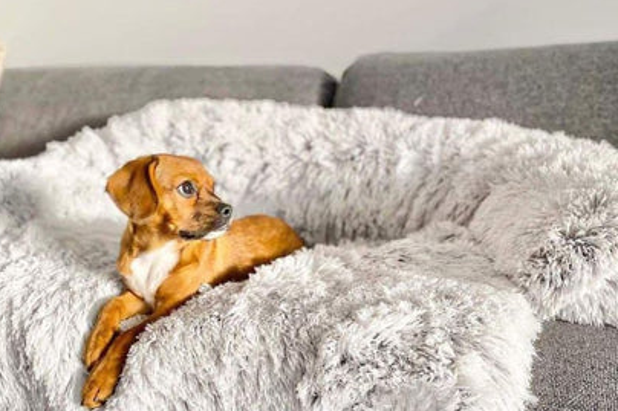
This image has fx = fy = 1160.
1. distance the brown dog near (172, 255) and the couch back cushion near (123, 93)
Give it in m. Just the number.
0.68
2. Which has the larger depth value, the brown dog or the couch back cushion near (123, 93)?
couch back cushion
3. Is the distance from the camera to pixel (294, 196) greater than the distance to pixel (612, 336)?
Yes
